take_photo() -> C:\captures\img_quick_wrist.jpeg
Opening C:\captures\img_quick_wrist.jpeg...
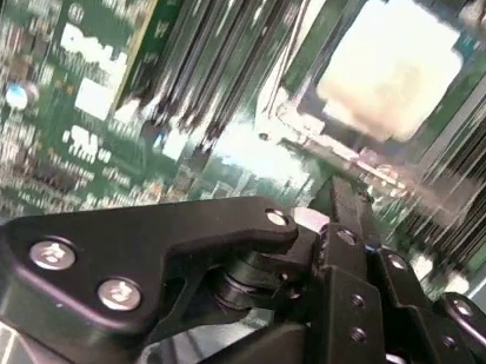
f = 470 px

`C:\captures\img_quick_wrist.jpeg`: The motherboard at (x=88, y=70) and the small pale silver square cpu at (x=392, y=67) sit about 119 millimeters from each other.
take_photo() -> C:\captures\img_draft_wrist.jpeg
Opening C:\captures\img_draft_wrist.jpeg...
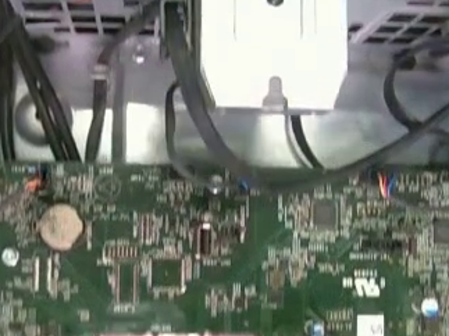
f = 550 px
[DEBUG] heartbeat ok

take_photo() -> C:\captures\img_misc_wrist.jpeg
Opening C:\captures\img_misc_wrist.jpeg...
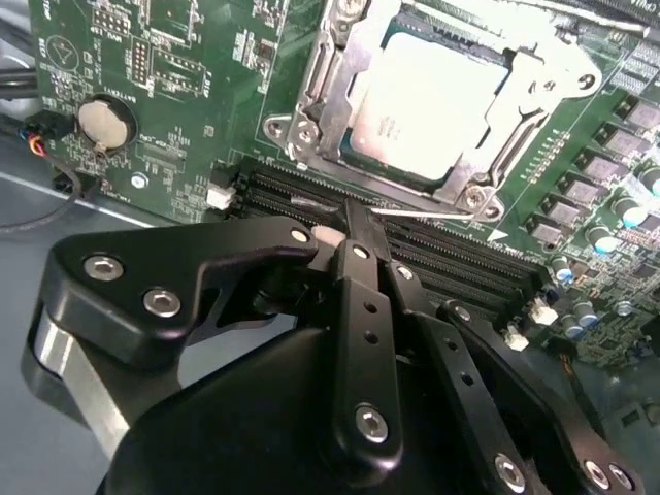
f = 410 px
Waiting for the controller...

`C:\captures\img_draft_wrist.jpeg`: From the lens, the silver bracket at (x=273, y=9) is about 181 millimeters away.
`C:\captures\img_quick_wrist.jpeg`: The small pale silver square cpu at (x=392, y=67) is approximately 43 millimeters in width.
